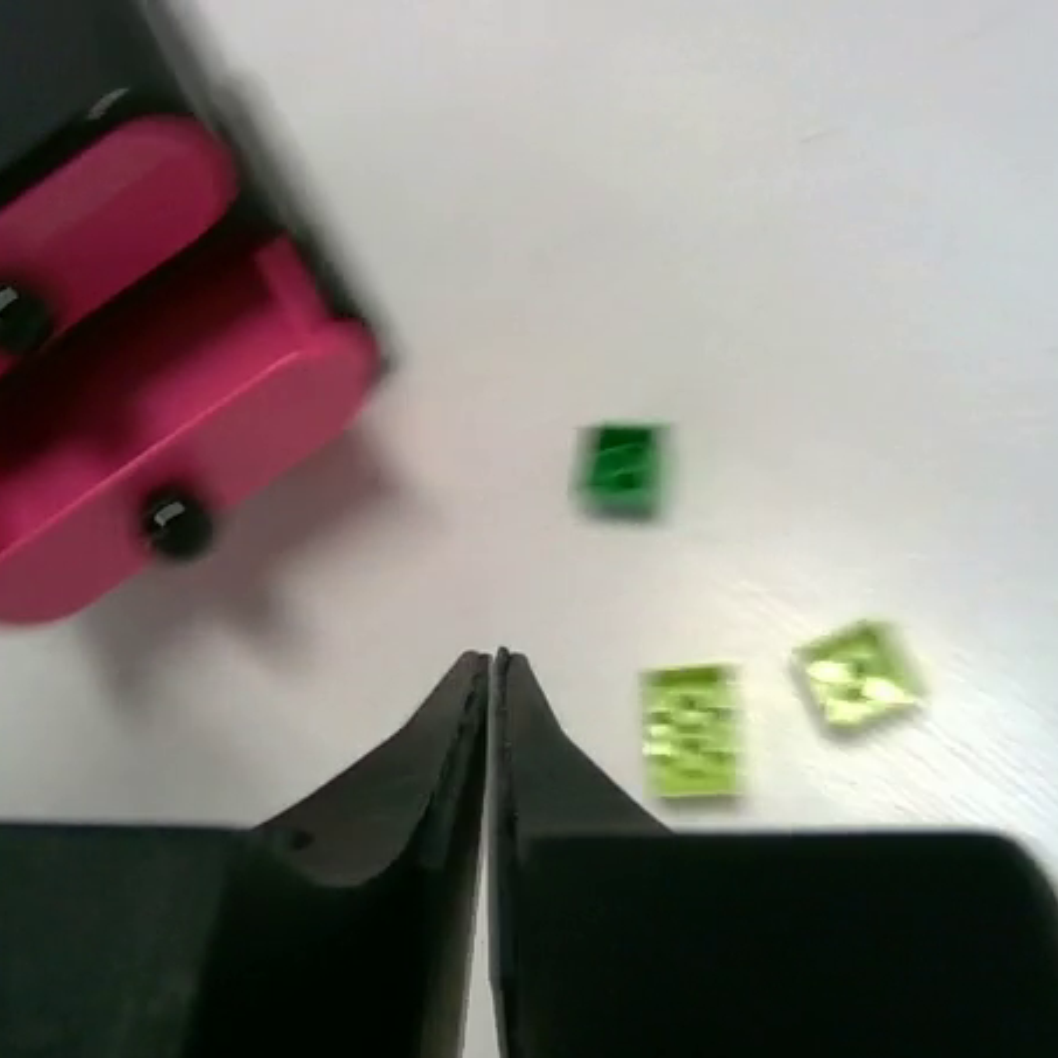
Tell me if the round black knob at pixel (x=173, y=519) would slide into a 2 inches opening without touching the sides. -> yes
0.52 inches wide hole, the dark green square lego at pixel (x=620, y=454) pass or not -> no
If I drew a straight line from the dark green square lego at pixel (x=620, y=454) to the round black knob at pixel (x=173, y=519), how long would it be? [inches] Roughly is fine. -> roughly 7 inches
